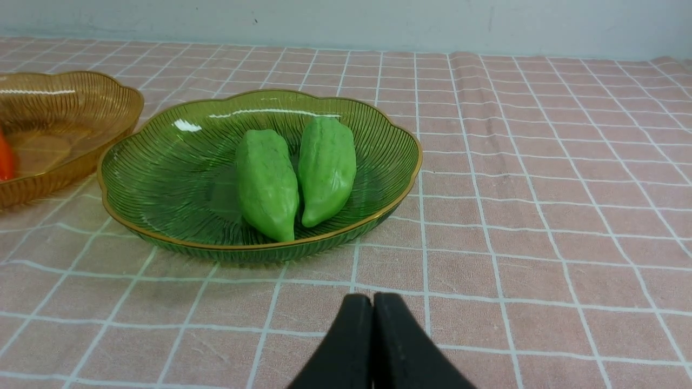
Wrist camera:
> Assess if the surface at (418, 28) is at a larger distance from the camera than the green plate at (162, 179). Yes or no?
yes
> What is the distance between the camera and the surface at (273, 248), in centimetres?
30.0 centimetres
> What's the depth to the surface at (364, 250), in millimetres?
350 millimetres
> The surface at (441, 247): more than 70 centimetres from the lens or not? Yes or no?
no
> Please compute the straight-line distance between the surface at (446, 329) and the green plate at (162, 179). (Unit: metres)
0.262 metres
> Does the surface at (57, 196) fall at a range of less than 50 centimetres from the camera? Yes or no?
yes
